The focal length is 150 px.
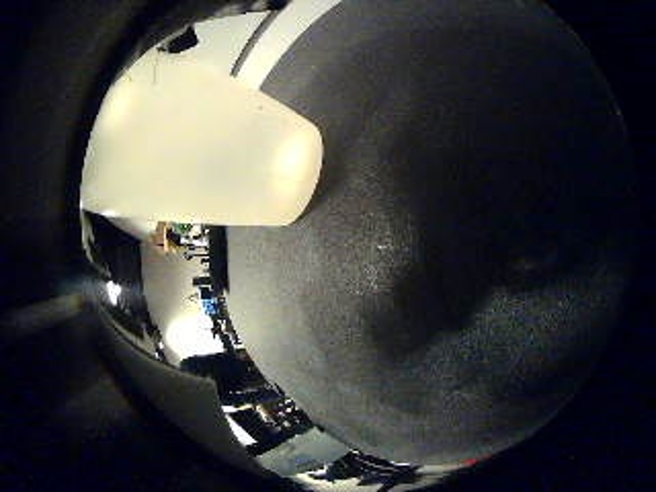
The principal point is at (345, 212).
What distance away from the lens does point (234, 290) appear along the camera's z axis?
225 mm

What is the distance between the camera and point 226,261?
0.934 ft

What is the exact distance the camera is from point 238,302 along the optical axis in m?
0.205

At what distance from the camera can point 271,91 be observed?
25.8cm

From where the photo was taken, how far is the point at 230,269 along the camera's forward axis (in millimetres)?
248

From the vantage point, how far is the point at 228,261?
0.265 m

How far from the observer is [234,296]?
22.4 cm

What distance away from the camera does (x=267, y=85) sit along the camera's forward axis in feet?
1.064

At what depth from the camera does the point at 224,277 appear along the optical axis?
29.5cm
